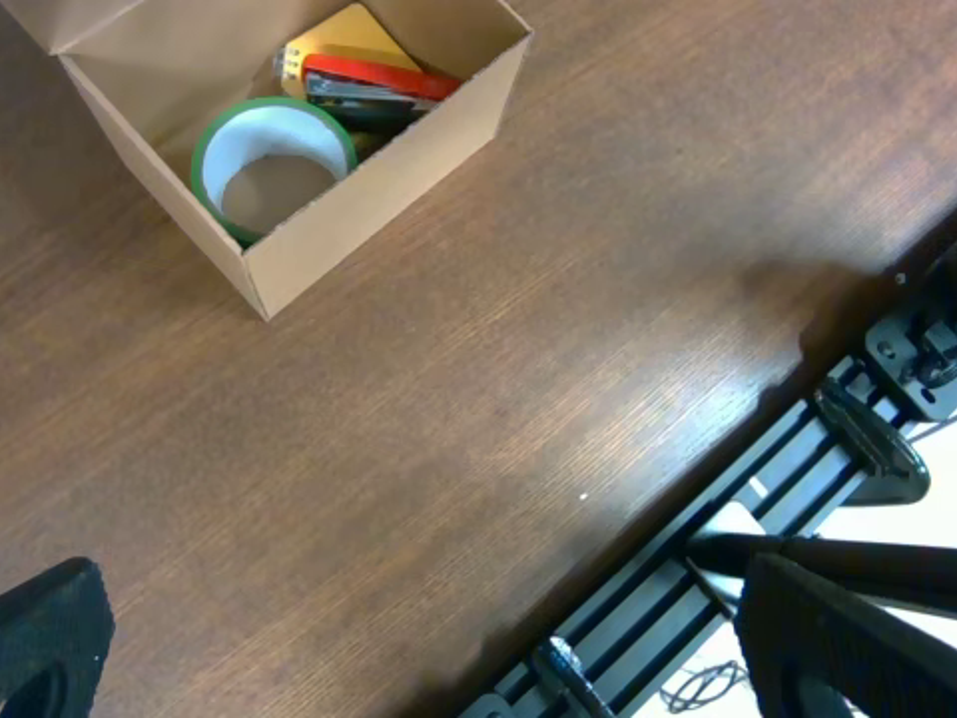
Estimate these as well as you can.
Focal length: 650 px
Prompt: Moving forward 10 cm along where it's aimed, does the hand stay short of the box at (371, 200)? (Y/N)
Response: Y

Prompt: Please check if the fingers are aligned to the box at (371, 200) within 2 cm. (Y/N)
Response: N

